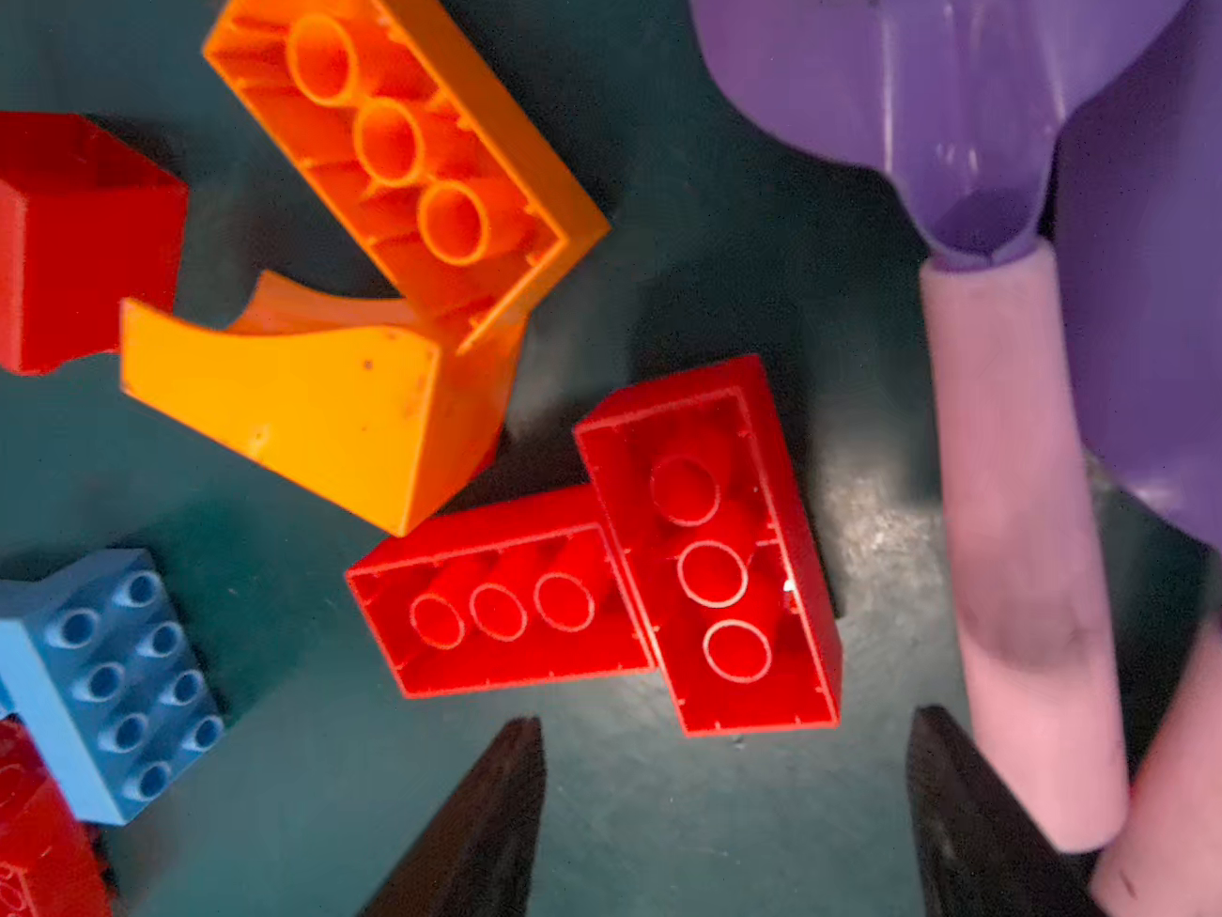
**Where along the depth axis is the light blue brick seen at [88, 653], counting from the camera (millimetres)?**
About 170 mm.

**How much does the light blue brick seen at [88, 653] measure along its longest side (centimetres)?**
I'd put the light blue brick seen at [88, 653] at 6.5 cm.

